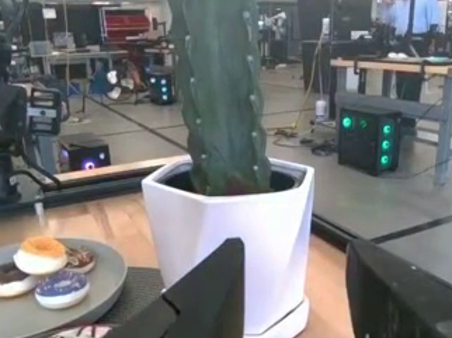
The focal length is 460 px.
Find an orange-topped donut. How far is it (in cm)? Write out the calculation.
Position in the image: (42, 247)
Edges: (20, 247), (65, 247)
Span in pixels = 65 - 20 = 45 px
Physical span ≈ 4.4 cm
Depth = focal length · physical span / span in pixels = 460 · 4.4 / 45 = 45.0 cm
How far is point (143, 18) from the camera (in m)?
5.072
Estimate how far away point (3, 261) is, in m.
0.508
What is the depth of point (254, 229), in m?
0.320
